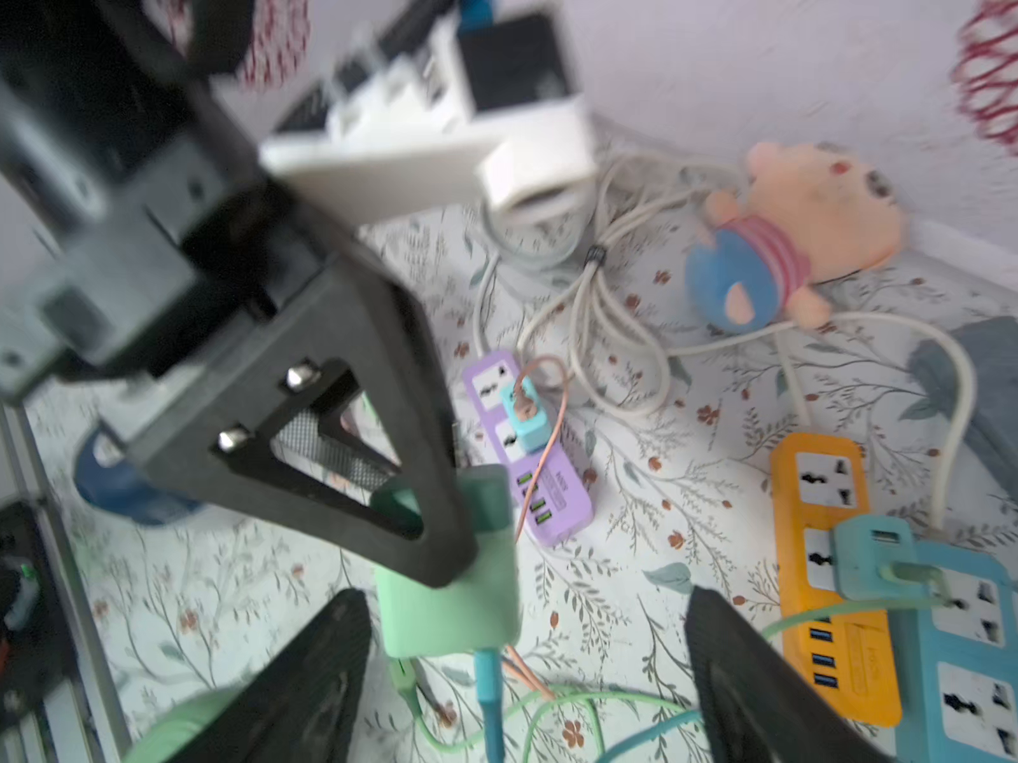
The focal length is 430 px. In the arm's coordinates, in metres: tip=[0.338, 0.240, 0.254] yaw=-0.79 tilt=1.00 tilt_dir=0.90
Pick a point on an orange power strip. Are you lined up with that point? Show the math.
Orange power strip: at (840, 653)
Going straight down, the gripper lands at: (589, 633)
Error right in the picture ≈ 0.151 m
Error up in the picture ≈ -0.009 m
Picture right, in the arm's axes = (cos(yaw), sin(yaw)) = (cos(-0.79), sin(-0.79)) = (0.704, -0.710)
Picture up, in the arm's axes = (-sin(yaw), cos(yaw)) = (0.710, 0.704)
Move = error right × picture right + error up × picture up = 0.151 × (0.704, -0.710) + (-0.009) × (0.710, 0.704) = (0.100, -0.114) m
Goal = tip + move = (0.338, 0.240) + (0.100, -0.114) = (0.438, 0.126) m
Distance to move = √(0.100² + (-0.114)²) = 0.152 m
Lined up (within 0.02 m)? 0.152 ≥ 0.02, so no
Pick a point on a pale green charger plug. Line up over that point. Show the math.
Pale green charger plug: at (459, 618)
Going straight down, the gripper lands at: (589, 633)
Error right in the picture ≈ -0.023 m
Error up in the picture ≈ 0.001 m
Picture right, in the arm's axes = (cos(yaw), sin(yaw)) = (cos(-0.79), sin(-0.79)) = (0.704, -0.710)
Picture up, in the arm's axes = (-sin(yaw), cos(yaw)) = (0.710, 0.704)
Move = error right × picture right + error up × picture up = -0.023 × (0.704, -0.710) + 0.001 × (0.710, 0.704) = (-0.015, 0.017) m
Goal = tip + move = (0.338, 0.240) + (-0.015, 0.017) = (0.323, 0.257) m
Distance to move = √((-0.015)² + 0.017²) = 0.023 m
Lined up to begin with (within 0.02 m)? 0.023 ≥ 0.02, so no
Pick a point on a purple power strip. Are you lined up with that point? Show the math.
Purple power strip: at (560, 510)
Going straight down, the gripper lands at: (589, 633)
Error right in the picture ≈ -0.016 m
Error up in the picture ≈ 0.075 m
Picture right, in the arm's axes = (cos(yaw), sin(yaw)) = (cos(-0.79), sin(-0.79)) = (0.704, -0.710)
Picture up, in the arm's axes = (-sin(yaw), cos(yaw)) = (0.710, 0.704)
Move = error right × picture right + error up × picture up = -0.016 × (0.704, -0.710) + 0.075 × (0.710, 0.704) = (0.042, 0.064) m
Goal = tip + move = (0.338, 0.240) + (0.042, 0.064) = (0.380, 0.304) m
Distance to move = √(0.042² + 0.064²) = 0.077 m
Lined up (within 0.02 m)? 0.077 ≥ 0.02, so no
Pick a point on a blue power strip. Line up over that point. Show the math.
Blue power strip: at (968, 719)
Going straight down, the gripper lands at: (589, 633)
Error right in the picture ≈ 0.207 m
Error up in the picture ≈ -0.037 m
Picture right, in the arm's axes = (cos(yaw), sin(yaw)) = (cos(-0.79), sin(-0.79)) = (0.704, -0.710)
Picture up, in the arm's axes = (-sin(yaw), cos(yaw)) = (0.710, 0.704)
Move = error right × picture right + error up × picture up = 0.207 × (0.704, -0.710) + (-0.037) × (0.710, 0.704) = (0.119, -0.173) m
Goal = tip + move = (0.338, 0.240) + (0.119, -0.173) = (0.457, 0.067) m
Distance to move = √(0.119² + (-0.173)²) = 0.210 m
Lined up to begin with (within 0.02 m)? 0.210 ≥ 0.02, so no
